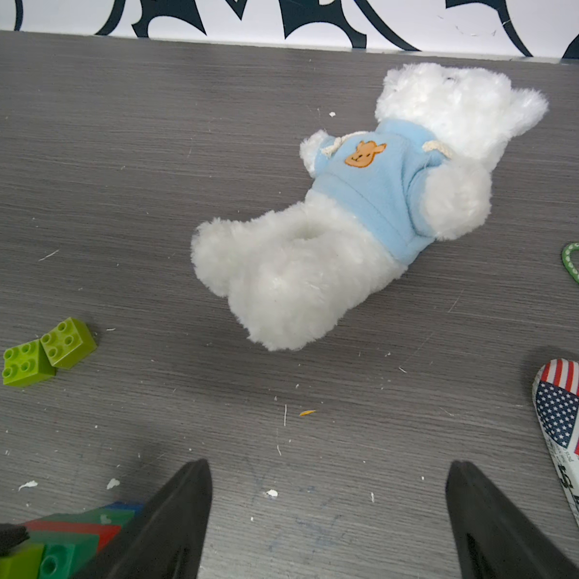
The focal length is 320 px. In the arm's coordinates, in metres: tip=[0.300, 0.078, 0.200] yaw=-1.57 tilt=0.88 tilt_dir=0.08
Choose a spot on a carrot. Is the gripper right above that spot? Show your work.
Carrot: at (80, 531)
Spot straight below the gripper: (358, 455)
Error right in the picture ≈ -0.169 m
Error up in the picture ≈ -0.039 m
Picture right, in the arm's axes = (cos(yaw), sin(yaw)) = (cos(-1.57), sin(-1.57)) = (0.001, -1.000)
Picture up, in the arm's axes = (-sin(yaw), cos(yaw)) = (1.000, 0.001)
Move = error right × picture right + error up × picture up = -0.169 × (0.001, -1.000) + (-0.039) × (1.000, 0.001) = (-0.039, 0.169) m
Goal = tip + move = (0.300, 0.078) + (-0.039, 0.169) = (0.261, 0.247) m
Distance to move = √((-0.039)² + 0.169²) = 0.173 m
Lined up (within 0.02 m)? 0.173 ≥ 0.02, so no
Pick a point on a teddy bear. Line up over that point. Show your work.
Teddy bear: at (355, 211)
Spot straight below the gripper: (358, 455)
Error right in the picture ≈ 0.004 m
Error up in the picture ≈ 0.163 m
Picture right, in the arm's axes = (cos(yaw), sin(yaw)) = (cos(-1.57), sin(-1.57)) = (0.001, -1.000)
Picture up, in the arm's axes = (-sin(yaw), cos(yaw)) = (1.000, 0.001)
Move = error right × picture right + error up × picture up = 0.004 × (0.001, -1.000) + 0.163 × (1.000, 0.001) = (0.163, -0.004) m
Goal = tip + move = (0.300, 0.078) + (0.163, -0.004) = (0.463, 0.074) m
Distance to move = √(0.163² + (-0.004)²) = 0.163 m
Already lined up (within 0.02 m)? 0.163 ≥ 0.02, so no
